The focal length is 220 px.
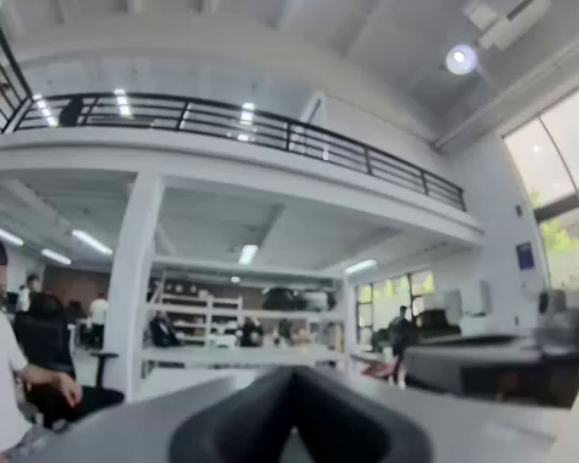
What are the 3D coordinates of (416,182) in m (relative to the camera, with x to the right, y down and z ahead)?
(2.153, -0.879, 3.418)

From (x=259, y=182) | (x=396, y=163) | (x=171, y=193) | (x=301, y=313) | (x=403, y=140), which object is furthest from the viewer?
(x=403, y=140)

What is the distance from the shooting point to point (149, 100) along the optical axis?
2.435 m

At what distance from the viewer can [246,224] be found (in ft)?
11.461

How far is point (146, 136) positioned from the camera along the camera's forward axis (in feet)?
6.048

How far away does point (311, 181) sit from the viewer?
2352 millimetres

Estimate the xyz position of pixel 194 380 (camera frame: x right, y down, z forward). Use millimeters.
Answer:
(-506, 768, 927)

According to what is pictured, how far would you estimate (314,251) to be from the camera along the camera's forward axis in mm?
4730

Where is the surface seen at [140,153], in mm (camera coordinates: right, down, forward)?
(-1431, -790, 1856)

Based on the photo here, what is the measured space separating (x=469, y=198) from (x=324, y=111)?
3.447 m

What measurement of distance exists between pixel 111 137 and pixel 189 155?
81.2 centimetres

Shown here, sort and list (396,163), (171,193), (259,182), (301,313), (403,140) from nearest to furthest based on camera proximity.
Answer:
(301,313) → (259,182) → (171,193) → (396,163) → (403,140)

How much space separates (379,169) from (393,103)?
6.755ft

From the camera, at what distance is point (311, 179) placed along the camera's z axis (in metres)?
2.360

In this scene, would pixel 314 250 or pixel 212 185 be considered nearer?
pixel 212 185

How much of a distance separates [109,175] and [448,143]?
5.999 meters

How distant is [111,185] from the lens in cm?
231.0

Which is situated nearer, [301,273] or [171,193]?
[301,273]

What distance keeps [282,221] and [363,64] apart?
355.9 cm

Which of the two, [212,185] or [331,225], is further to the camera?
[331,225]

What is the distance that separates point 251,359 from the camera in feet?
5.351

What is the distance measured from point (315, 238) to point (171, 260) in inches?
109.71

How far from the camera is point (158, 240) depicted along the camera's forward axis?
146.23 inches
